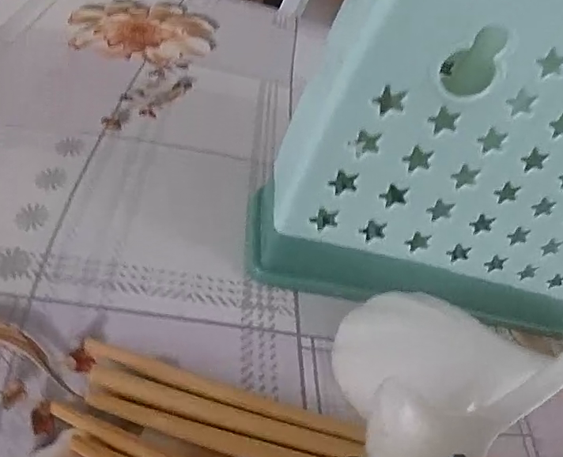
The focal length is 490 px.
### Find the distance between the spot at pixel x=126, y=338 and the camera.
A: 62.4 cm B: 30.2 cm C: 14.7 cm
C

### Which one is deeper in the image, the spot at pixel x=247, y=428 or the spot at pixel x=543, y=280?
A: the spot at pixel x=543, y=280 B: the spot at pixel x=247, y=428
A

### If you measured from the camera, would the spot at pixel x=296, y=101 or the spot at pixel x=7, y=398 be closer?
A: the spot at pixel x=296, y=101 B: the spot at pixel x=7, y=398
B

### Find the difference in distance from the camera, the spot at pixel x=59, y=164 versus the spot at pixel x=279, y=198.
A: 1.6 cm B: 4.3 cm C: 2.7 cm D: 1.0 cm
C

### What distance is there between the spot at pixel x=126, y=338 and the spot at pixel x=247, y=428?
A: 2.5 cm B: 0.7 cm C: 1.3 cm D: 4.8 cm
D

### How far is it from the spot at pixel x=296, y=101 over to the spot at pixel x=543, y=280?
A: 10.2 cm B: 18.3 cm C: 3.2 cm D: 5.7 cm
B

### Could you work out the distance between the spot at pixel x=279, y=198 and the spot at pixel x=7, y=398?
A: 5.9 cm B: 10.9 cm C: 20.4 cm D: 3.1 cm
B

